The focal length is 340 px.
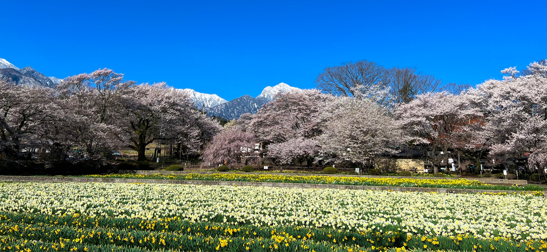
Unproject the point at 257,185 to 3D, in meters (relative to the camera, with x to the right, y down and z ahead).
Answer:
(-0.80, 2.90, 16.52)

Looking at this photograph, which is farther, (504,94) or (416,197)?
(504,94)

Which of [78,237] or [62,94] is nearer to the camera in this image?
[78,237]

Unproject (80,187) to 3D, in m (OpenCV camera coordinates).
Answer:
(-8.22, 2.64, 14.34)

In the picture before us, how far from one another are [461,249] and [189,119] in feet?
121

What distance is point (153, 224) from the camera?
688 centimetres

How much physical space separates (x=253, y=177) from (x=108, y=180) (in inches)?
311

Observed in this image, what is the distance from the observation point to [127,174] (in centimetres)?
2288

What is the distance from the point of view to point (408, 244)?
570 centimetres

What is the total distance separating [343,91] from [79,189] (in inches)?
1328

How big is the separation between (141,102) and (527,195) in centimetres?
3368

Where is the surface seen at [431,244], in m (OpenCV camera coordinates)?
(2.64, 1.99, 5.64)

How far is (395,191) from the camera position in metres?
14.1

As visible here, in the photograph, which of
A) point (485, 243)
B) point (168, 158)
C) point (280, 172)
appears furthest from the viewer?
point (168, 158)

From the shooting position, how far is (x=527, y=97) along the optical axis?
76.5ft

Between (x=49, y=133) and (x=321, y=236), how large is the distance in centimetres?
2721

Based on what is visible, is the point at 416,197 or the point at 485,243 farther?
the point at 416,197

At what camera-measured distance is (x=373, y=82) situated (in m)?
42.2

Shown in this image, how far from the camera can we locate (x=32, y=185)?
15156mm

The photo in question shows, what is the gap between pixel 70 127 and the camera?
86.1 ft

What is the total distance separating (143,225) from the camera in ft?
22.3

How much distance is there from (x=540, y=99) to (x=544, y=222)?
64.5 feet

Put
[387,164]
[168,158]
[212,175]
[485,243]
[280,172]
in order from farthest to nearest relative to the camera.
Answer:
[168,158]
[387,164]
[280,172]
[212,175]
[485,243]
